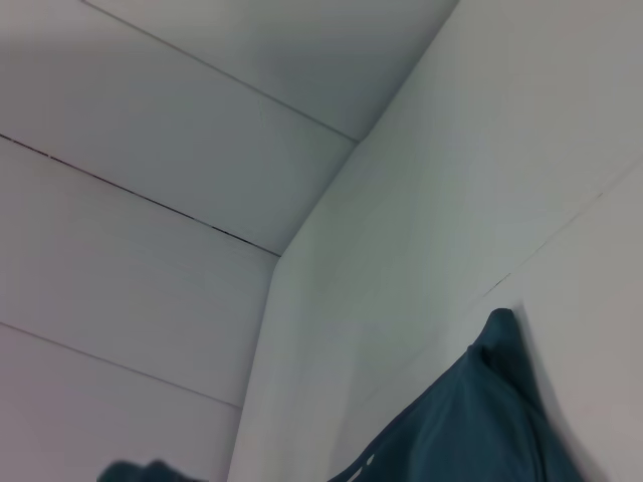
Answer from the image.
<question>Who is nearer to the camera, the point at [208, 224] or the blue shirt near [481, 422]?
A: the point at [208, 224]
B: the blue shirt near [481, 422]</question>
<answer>B</answer>
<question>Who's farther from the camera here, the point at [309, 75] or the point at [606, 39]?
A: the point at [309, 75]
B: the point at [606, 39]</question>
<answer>A</answer>
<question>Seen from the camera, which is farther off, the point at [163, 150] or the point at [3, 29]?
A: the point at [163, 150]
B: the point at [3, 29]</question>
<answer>A</answer>
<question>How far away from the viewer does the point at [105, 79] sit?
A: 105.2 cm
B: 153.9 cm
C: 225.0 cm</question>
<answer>A</answer>
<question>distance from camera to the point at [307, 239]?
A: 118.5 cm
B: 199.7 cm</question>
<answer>A</answer>
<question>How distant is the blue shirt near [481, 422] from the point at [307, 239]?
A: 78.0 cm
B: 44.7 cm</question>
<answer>A</answer>
